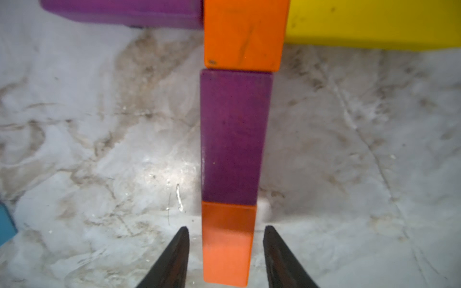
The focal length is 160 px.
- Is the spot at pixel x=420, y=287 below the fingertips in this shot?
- Yes.
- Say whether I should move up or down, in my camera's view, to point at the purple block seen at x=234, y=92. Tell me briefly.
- Up, toward the purple block seen at x=234, y=92.
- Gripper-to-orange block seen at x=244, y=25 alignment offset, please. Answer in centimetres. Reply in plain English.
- 1 cm to the right and 10 cm up to line up with the orange block seen at x=244, y=25.
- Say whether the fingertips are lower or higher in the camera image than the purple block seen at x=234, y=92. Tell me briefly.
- In the camera image, the fingertips appear lower than the purple block seen at x=234, y=92.
